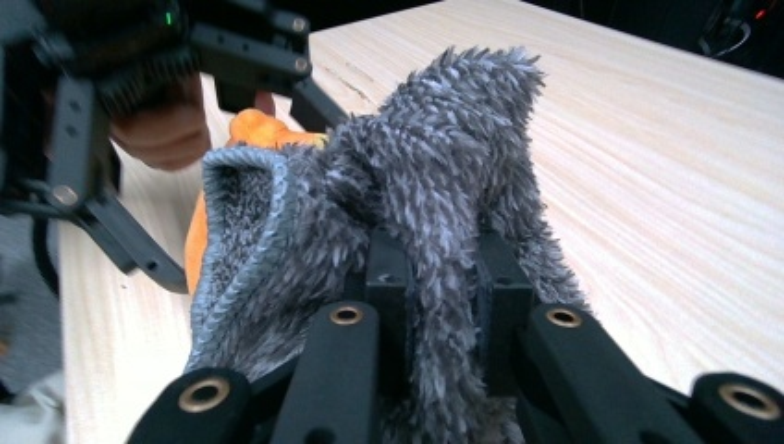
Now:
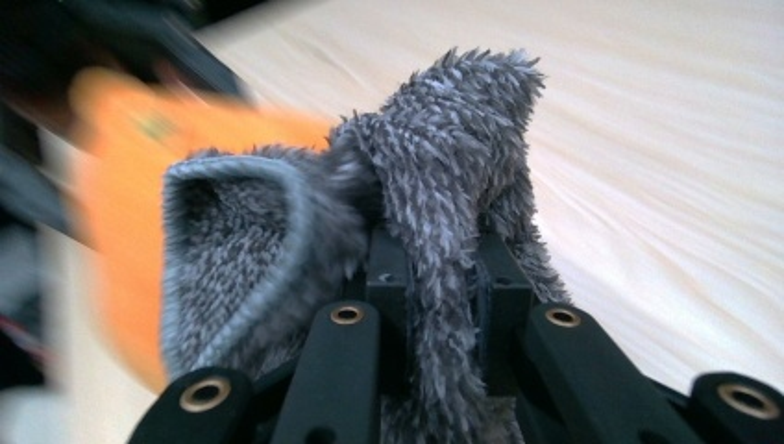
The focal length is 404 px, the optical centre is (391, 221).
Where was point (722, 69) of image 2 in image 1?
[748, 181]
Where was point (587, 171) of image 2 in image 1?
[628, 266]
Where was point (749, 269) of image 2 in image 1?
out of view
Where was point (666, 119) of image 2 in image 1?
[700, 224]
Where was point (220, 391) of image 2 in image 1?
on the gripper
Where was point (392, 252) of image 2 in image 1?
on the gripper
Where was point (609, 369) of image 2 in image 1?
on the gripper
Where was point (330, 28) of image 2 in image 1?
[365, 65]
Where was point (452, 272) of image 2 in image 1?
moved
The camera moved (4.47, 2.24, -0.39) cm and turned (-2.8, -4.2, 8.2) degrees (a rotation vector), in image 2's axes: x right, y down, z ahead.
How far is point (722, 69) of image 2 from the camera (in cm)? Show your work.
Match in image 1: (748, 181)
Lens distortion: small
Corrected for the turn = (748, 181) rotated by (2.8, 4.2, -8.2) degrees = (796, 100)
Shift in x = 796 − 722 = 74 px
Pixels from centre = 796 − 391 = 405 px
Depth = (focal length × move right − pixels from centre × move ahead) / shift = (404 × 4.47 − 405 × (-0.39)) / 74 = (1805.88 − (-157.95)) / 74 = 1963.83 / 74 = 26.5 cm
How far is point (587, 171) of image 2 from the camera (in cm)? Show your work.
Match in image 1: (628, 266)
Lens distortion: small
Corrected for the turn = (628, 266) rotated by (2.8, 4.2, -8.2) degrees = (672, 210)
Shift in x = 672 − 587 = 85 px
Pixels from centre = 672 − 391 = 281 px
Depth = (focal length × move right − pixels from centre × move ahead) / shift = (404 × 4.47 − 281 × (-0.39)) / 85 = (1805.88 − (-109.59)) / 85 = 1915.47 / 85 = 22.5 cm
